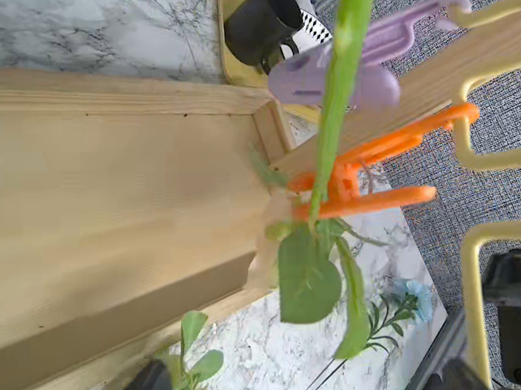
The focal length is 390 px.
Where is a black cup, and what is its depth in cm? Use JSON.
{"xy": [265, 20], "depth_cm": 54.1}
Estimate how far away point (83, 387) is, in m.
0.273
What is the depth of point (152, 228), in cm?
39.9
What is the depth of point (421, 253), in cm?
84.5
